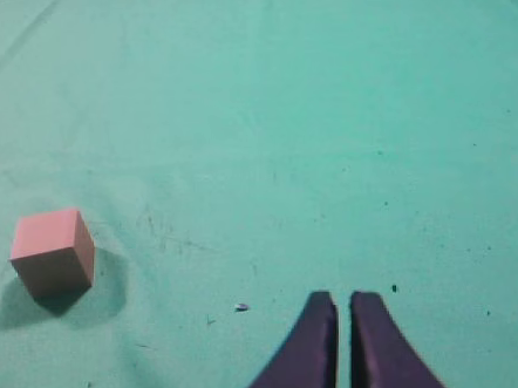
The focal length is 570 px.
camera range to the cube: 28 cm
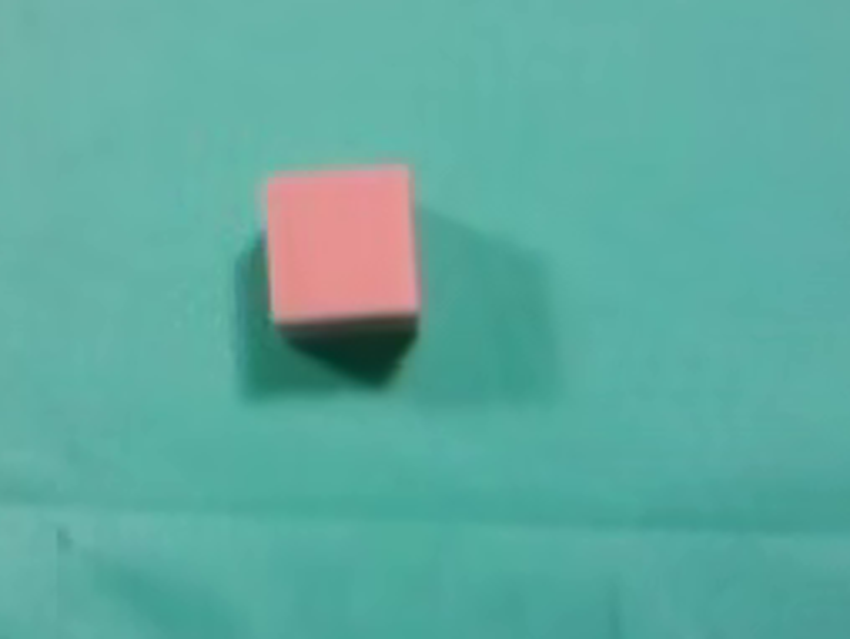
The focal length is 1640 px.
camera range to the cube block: 34 cm
